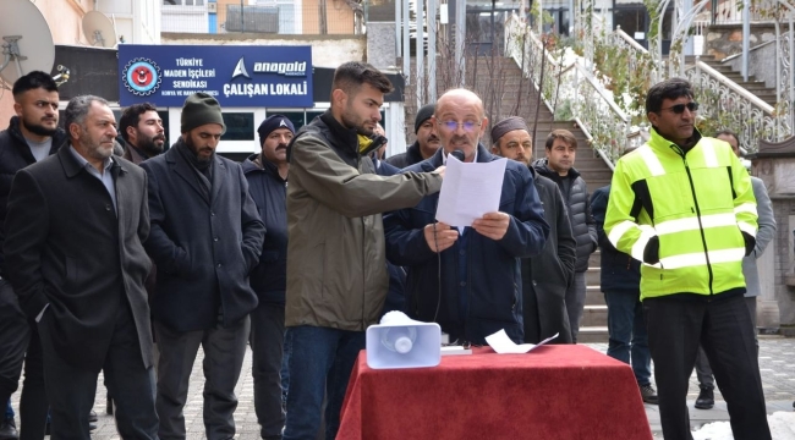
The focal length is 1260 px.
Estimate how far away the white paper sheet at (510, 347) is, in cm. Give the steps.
Edge pixels: (485, 337), (557, 337)
Real span ≈ 31.1 cm
Apparent span = 557 - 485 = 72 px
Distance from the camera = focal length · real span / apparent span = 1260 · 31.1 / 72 = 544.2 cm
